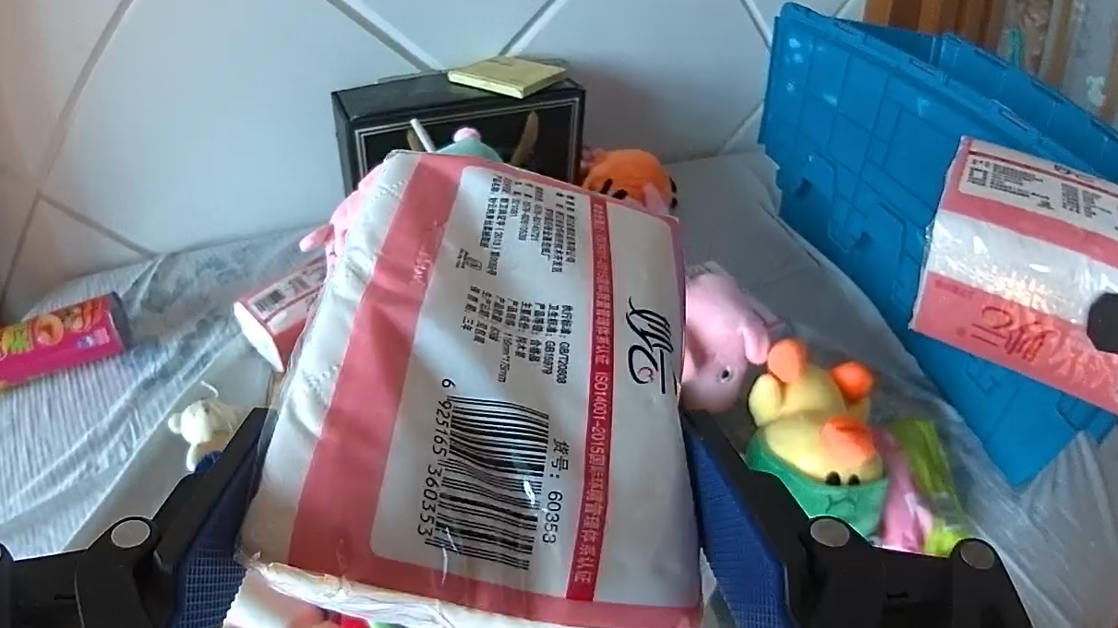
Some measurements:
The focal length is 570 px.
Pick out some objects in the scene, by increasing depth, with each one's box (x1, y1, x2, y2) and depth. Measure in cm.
- green cloth: [746, 432, 887, 538], 31.4 cm
- yellow plush toy: [746, 338, 887, 537], 35.1 cm
- white plush toy: [168, 398, 244, 471], 42.6 cm
- pink pig plush toy: [679, 271, 771, 413], 42.9 cm
- pink snack canister: [234, 251, 327, 373], 51.0 cm
- black box: [331, 73, 584, 195], 57.9 cm
- yellow sticky note pad: [447, 56, 567, 99], 62.8 cm
- orange tiger plush toy: [582, 148, 678, 213], 68.2 cm

